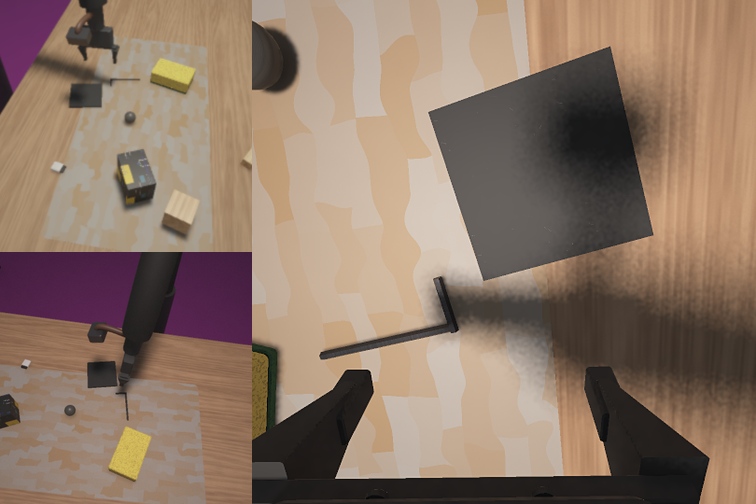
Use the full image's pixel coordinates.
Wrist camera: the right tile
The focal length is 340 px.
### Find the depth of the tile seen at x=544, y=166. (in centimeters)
16.2 centimeters

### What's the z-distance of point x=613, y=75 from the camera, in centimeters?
15.0 centimeters

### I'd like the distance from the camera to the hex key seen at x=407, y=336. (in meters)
0.190 meters

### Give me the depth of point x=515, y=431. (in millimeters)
201 millimeters

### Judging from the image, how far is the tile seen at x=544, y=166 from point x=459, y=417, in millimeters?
151 millimeters

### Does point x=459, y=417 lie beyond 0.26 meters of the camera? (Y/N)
N

